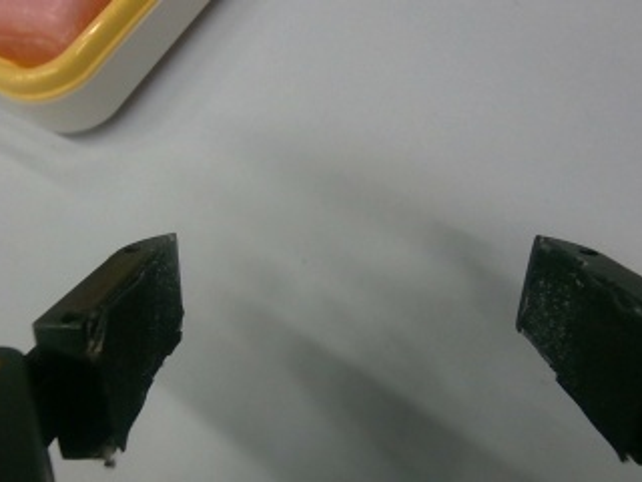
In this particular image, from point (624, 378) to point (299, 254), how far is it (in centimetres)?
10.3

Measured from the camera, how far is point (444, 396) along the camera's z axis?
0.437 feet

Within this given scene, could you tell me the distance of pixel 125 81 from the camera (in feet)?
0.56

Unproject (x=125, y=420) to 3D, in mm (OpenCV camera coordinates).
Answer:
(-32, 29, 70)

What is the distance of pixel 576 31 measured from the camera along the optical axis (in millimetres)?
186

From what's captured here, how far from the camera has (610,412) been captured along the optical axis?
0.07 meters

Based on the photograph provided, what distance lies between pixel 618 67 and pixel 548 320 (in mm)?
143

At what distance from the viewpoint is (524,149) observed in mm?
165

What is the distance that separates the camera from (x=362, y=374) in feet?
0.45

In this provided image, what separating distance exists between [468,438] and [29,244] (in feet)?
0.56

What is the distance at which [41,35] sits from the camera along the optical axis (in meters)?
0.16

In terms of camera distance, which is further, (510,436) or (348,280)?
(348,280)

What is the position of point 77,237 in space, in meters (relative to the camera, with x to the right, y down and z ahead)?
(-0.094, -0.001, 0.164)

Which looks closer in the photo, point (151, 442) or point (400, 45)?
point (151, 442)

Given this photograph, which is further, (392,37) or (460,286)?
(392,37)

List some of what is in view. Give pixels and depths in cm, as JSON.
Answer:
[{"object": "dish", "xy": [83, 85], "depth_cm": 15.3}]

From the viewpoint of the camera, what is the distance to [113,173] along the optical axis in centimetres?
17.5

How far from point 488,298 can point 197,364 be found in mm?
98
